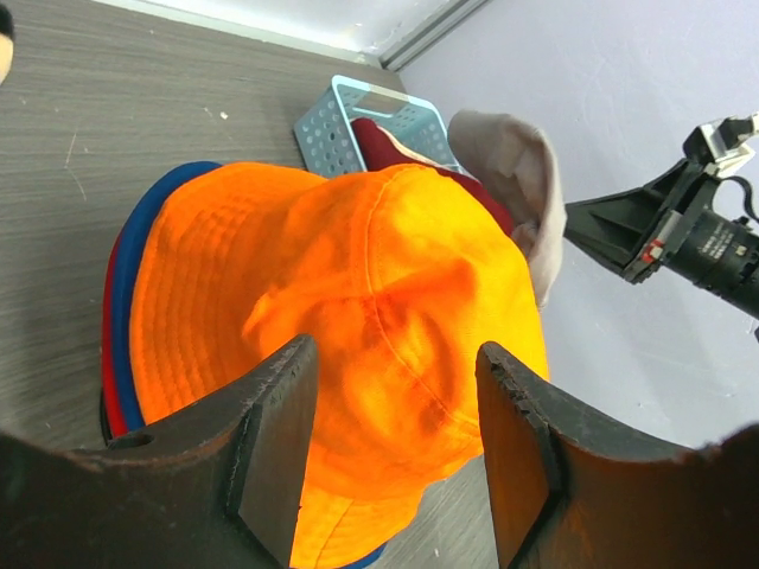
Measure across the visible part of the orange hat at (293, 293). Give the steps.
Physical size ≈ 20.5 cm
Opposite edges: (183, 185), (464, 461)
Apparent size = √((464 − 183)² + (461 − 185)²) = 394 px
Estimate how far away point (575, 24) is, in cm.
69.7
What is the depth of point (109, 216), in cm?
38.9
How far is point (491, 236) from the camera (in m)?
0.253
